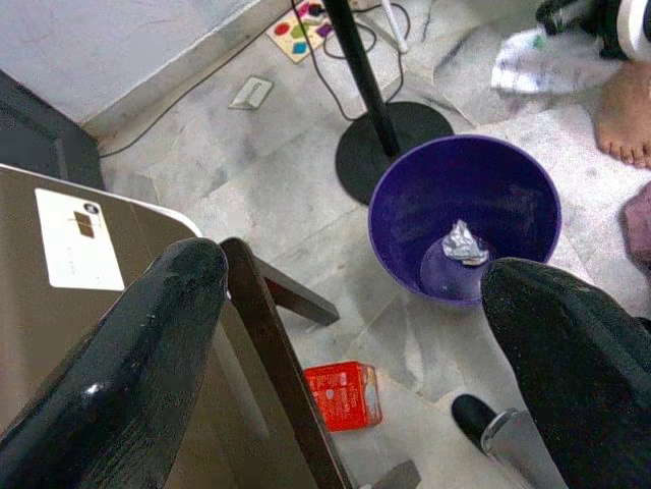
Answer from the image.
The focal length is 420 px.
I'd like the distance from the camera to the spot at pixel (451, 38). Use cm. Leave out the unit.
106.4
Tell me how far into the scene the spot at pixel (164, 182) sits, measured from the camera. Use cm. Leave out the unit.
119.2
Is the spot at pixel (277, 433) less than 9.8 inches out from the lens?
no
